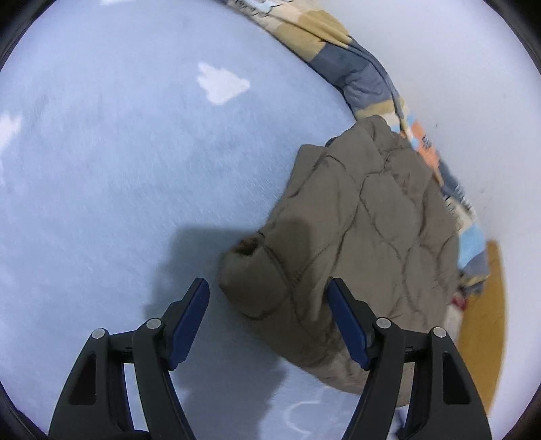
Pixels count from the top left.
depth from camera for the surface at (228,196)
Measure in m. Leave out the unit.
0.186
Not the pixel distance, the real one: how far is the surface at (104,128) from the surface at (181,94) (m)? Leave out the unit.
0.090
Tell me the distance from the viewpoint to the surface at (184,167). Measure in m. Leave out the unit.
0.165
Is the surface at (240,305) located more distant from the camera compared to the surface at (181,94)? (Y/N)
N
Taking depth into account, what's the distance between the surface at (228,196) and the surface at (204,99) (m)? Leave out the unit.
0.119
